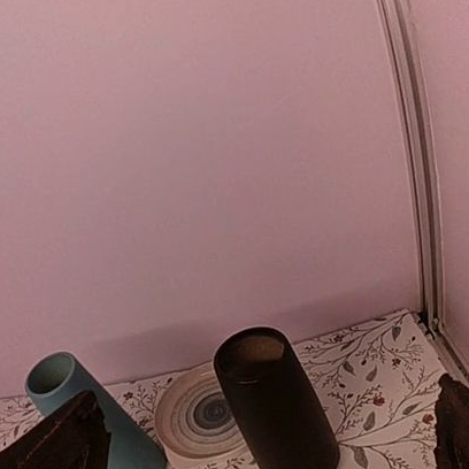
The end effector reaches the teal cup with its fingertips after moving 157 millimetres left, 361 millimetres down and 168 millimetres forward.
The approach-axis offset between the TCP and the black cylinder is 155 millimetres.
